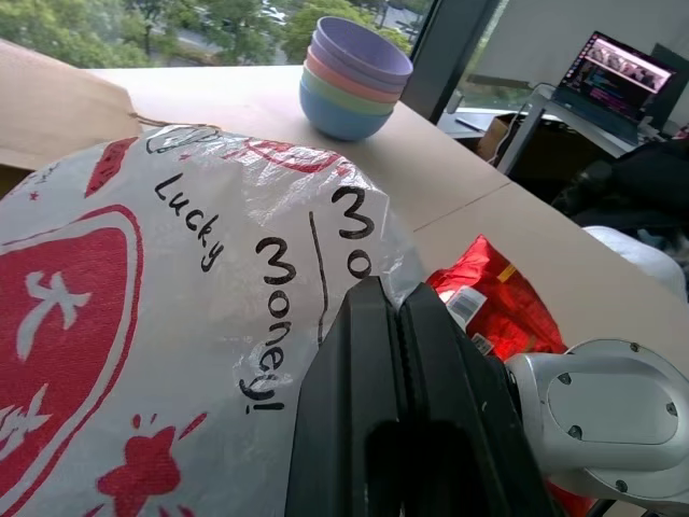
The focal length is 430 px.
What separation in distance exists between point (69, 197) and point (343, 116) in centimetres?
38.5

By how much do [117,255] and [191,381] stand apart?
0.058 m

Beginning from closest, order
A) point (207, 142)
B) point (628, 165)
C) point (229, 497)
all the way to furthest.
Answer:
point (229, 497), point (207, 142), point (628, 165)

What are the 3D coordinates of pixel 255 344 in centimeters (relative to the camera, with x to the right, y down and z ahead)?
(-2.2, 2.1, 10.5)

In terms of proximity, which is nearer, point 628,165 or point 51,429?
point 51,429

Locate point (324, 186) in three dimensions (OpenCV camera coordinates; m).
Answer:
(-0.006, -0.020, 0.121)

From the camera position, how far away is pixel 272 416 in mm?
93

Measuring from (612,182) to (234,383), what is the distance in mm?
1212

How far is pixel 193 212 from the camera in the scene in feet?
0.439

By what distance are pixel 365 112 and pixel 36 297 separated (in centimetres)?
42.4

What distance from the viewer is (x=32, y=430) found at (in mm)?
113

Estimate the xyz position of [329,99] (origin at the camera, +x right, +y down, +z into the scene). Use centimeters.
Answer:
(-1.7, -18.4, 49.4)

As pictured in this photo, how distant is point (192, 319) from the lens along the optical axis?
0.379 feet

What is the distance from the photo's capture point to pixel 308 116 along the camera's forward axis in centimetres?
53.0

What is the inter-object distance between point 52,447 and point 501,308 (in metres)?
0.282

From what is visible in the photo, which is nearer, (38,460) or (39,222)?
(38,460)

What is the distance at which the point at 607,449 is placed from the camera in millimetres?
180

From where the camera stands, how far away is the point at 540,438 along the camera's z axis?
182 mm

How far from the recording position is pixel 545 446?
0.593 feet

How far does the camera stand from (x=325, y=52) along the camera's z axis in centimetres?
47.8

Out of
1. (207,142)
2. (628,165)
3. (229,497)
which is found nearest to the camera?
(229,497)

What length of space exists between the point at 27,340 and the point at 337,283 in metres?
0.101

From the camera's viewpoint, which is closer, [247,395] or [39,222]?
[247,395]
